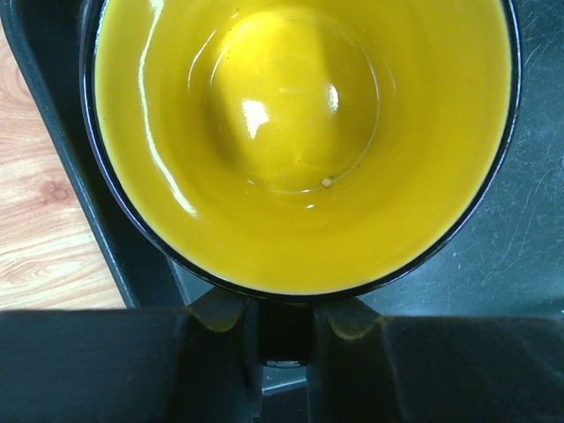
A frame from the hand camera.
Is point (26,251) further away from the camera than the yellow cup near (291,132)? Write 1 for yes and 0 for no.
1
Okay, point (488,262) versus point (232,257): which one's closer to the camera?
Point (232,257)
Tell me: point (75,26) or point (153,174), which is nearer the camera?
Point (153,174)
how far away is point (218,319) from the camera in this shot
Answer in cm. No need to be exact. Say it as you would aloud.
Seven centimetres
Point (92,74) is less than 3 centimetres from camera, true? Write 1 for yes and 0 for no.
0
